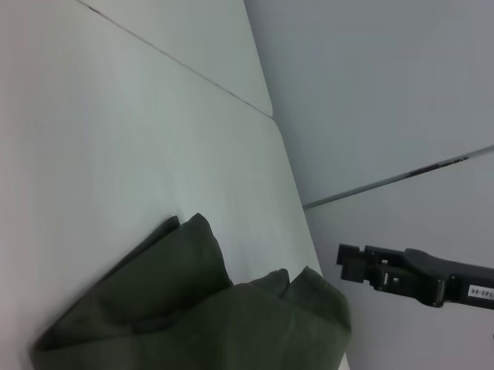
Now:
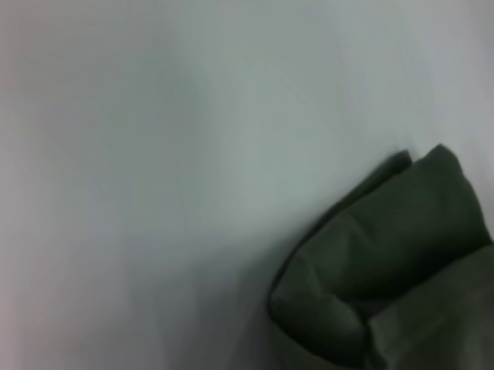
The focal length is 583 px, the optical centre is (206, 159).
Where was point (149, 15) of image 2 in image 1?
out of view
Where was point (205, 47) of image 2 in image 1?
[34, 119]
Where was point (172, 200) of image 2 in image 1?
[3, 226]
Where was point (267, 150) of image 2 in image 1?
[72, 200]
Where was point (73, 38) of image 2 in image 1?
out of view
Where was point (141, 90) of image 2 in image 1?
out of view
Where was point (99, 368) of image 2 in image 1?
out of view
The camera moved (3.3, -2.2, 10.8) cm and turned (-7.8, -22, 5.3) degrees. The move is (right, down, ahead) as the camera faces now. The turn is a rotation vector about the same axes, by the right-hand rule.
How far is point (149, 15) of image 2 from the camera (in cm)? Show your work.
Same point in image 1: out of view, so can't triangulate
Depth by eye ≈ 26.1 cm
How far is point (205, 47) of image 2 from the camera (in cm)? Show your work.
Same point in image 1: (34, 119)
Lens distortion: small
Without the rotation = (34, 119) rotated by (7.8, 22, -5.3) degrees = (255, 46)
Shift in x = 255 - 205 = 50 px
Pixels from centre = 255 - 206 = 49 px
Depth = (focal length · move right - pixels from centre · move ahead) / shift = (583 · 3.3 - 49 · 10.8) / 50 = (1923.9 - 529.2) / 50 = 1394.7 / 50 = 27.9 cm
